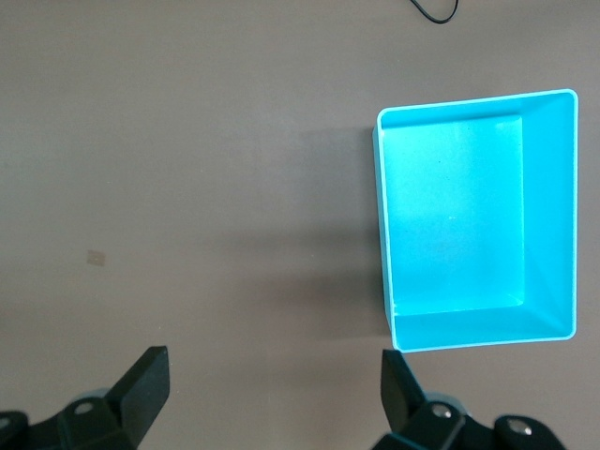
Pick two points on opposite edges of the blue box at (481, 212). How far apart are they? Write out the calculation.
True span ≈ 31.7 cm
Edges: (474, 100), (491, 344)
Span in the image = √((491 − 474)² + (344 − 100)²) = 245 px
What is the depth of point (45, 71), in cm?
54.9
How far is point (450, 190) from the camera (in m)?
0.551
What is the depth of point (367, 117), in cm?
54.2
